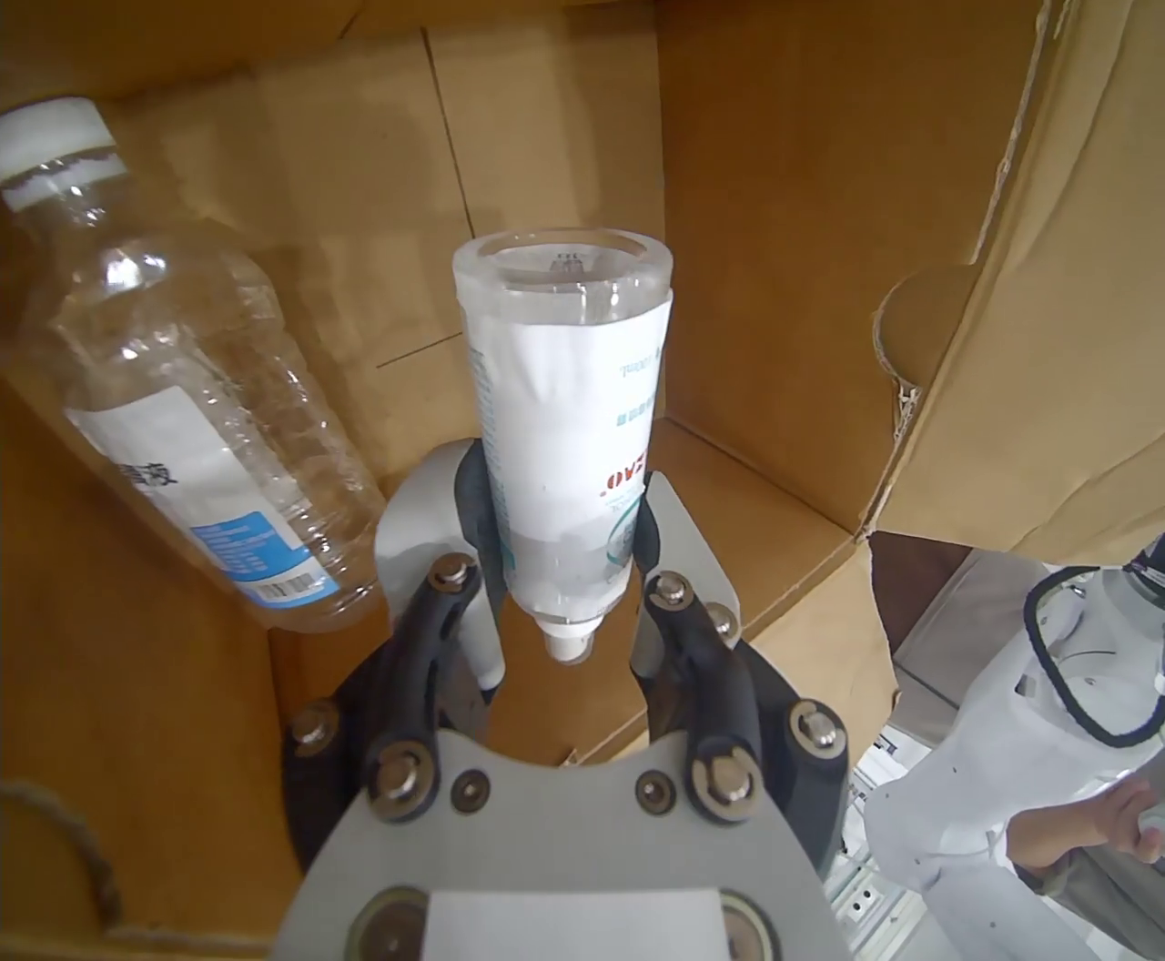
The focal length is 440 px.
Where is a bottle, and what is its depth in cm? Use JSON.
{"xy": [164, 345], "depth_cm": 11.0}
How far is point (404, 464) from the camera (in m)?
0.232
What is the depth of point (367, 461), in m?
0.219
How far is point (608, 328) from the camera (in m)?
0.077
